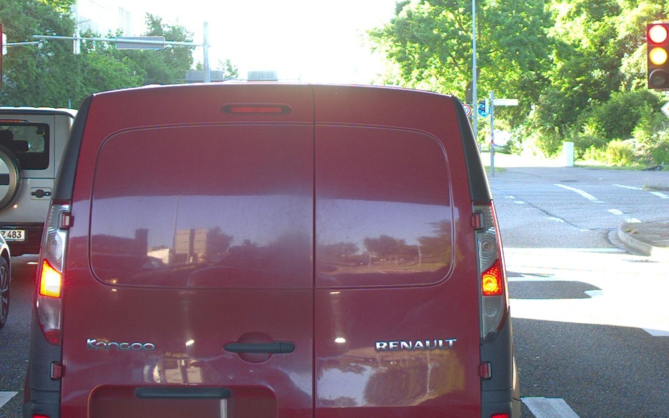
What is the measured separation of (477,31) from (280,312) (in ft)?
233

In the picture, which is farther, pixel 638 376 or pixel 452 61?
pixel 452 61

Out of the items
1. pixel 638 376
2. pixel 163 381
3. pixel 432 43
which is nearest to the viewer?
pixel 163 381

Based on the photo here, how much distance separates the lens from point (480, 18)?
245 ft

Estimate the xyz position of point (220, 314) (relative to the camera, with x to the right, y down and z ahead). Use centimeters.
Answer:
(-38, 35, 507)

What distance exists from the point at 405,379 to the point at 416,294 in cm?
29

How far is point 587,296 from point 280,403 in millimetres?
11285

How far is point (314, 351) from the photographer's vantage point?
508 cm

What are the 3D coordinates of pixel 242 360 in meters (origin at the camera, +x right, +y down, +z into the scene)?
(-0.30, 0.49, 5.04)

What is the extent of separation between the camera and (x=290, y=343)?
5084 mm

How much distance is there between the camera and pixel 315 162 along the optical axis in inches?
201

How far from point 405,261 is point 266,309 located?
19.2 inches

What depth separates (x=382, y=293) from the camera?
16.7 ft

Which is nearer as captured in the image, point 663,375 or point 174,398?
point 174,398

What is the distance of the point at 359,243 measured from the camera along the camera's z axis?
16.7ft

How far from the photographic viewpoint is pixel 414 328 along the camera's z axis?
510 centimetres

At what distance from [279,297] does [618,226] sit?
24521 mm

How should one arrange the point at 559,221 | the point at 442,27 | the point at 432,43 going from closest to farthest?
the point at 559,221 < the point at 442,27 < the point at 432,43

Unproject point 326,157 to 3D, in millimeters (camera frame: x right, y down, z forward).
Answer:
(-27, -172, 5120)

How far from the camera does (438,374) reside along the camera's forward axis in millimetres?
5125

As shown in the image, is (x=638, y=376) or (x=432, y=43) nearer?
(x=638, y=376)

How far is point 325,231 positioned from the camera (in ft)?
16.7

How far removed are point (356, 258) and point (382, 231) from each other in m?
0.13
